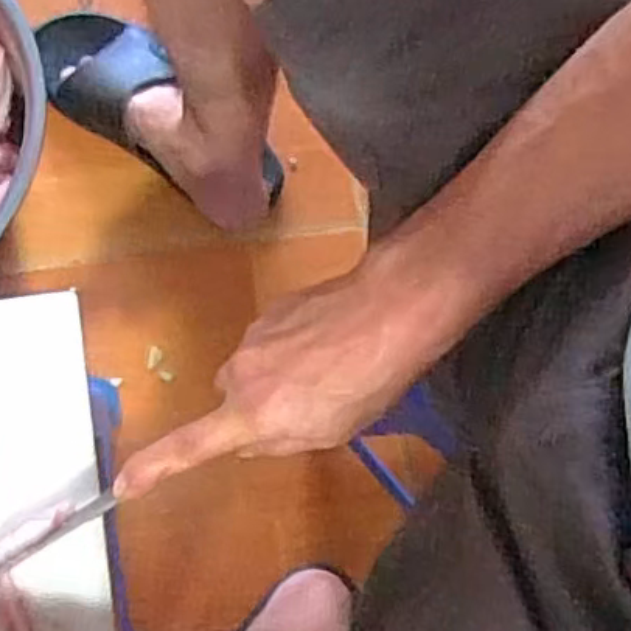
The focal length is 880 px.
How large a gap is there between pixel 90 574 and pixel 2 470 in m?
0.079

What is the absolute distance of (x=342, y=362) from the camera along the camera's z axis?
43.3cm

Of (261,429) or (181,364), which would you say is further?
(181,364)

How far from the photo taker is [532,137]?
391 millimetres

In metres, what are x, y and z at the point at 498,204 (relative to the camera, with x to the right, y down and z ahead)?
(0.078, -0.049, 0.398)

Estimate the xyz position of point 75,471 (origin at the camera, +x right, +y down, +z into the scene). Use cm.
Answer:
(-14.1, 9.1, 51.1)

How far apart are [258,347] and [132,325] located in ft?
1.192

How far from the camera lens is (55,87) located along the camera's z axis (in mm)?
801

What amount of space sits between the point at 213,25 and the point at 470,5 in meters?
0.155

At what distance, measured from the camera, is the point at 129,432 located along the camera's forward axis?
0.770 metres

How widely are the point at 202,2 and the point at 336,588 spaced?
0.450 metres

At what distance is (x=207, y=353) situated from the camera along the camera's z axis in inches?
31.29

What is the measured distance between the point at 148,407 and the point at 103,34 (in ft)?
1.156

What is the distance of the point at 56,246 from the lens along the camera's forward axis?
0.778m

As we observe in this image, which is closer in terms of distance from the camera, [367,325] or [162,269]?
[367,325]

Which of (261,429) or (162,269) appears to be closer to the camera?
(261,429)

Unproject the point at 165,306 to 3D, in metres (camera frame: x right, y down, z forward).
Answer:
(-0.137, -0.008, 0.790)

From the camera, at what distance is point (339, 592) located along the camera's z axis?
0.692 metres

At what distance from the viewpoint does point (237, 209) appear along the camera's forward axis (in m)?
0.810

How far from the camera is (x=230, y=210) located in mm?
809

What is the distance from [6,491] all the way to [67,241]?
32.7cm
